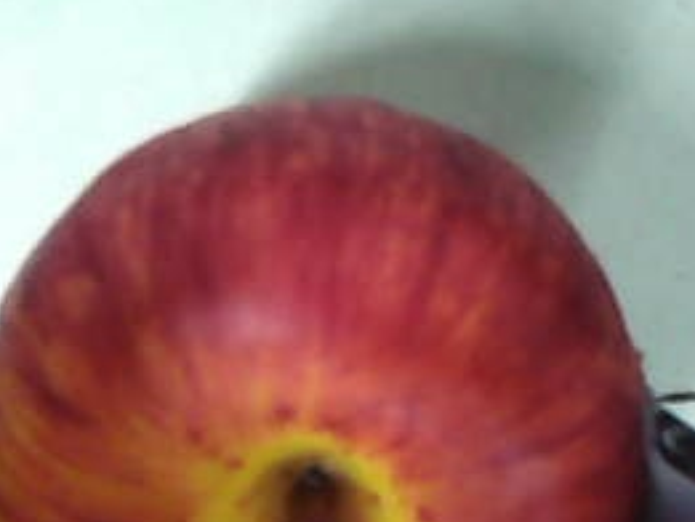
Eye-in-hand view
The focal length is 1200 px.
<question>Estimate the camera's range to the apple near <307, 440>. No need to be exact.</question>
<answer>106 millimeters</answer>
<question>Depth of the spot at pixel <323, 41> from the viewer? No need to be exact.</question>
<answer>166 millimeters</answer>
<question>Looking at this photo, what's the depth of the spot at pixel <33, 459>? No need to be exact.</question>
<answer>108 millimeters</answer>
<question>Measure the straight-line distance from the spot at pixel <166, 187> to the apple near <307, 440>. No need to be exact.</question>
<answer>26 millimeters</answer>
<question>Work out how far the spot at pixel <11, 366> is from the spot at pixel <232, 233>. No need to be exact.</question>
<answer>25 millimeters</answer>
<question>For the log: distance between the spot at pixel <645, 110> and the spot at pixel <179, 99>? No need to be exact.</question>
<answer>64 millimeters</answer>
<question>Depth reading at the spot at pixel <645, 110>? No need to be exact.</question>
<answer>163 millimeters</answer>
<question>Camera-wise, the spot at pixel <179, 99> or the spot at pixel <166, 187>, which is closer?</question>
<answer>the spot at pixel <166, 187></answer>
